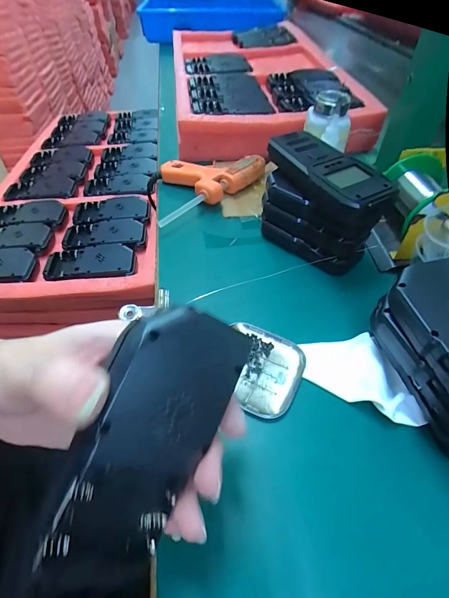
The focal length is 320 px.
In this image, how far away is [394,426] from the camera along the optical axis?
0.756ft

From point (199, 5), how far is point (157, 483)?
138.9 centimetres

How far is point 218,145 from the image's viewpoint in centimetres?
46.9

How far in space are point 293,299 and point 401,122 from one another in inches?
10.70

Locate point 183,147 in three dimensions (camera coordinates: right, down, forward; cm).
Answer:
(-6.1, -22.5, 47.8)

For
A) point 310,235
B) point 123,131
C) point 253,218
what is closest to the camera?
point 310,235

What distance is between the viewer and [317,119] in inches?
15.36

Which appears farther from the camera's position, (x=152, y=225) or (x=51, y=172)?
(x=51, y=172)

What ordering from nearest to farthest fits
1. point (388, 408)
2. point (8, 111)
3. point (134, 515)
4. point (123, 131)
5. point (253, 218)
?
point (134, 515) → point (388, 408) → point (253, 218) → point (123, 131) → point (8, 111)

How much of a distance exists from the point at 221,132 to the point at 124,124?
0.411m

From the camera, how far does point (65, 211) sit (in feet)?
1.682

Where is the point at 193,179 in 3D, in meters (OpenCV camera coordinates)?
(-0.039, -0.155, 0.416)

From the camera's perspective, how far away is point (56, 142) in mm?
682

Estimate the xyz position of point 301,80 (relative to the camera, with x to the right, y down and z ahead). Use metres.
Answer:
(0.134, -0.382, 0.563)

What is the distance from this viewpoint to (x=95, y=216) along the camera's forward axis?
501mm

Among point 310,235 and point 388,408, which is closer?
point 388,408

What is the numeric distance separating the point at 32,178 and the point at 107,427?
0.614m

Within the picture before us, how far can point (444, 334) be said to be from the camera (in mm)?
188

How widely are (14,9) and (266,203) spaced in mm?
1682

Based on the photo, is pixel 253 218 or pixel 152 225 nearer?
pixel 253 218

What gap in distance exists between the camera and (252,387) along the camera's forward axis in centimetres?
25.0

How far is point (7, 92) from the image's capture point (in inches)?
49.74

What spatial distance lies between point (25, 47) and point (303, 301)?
1.748m
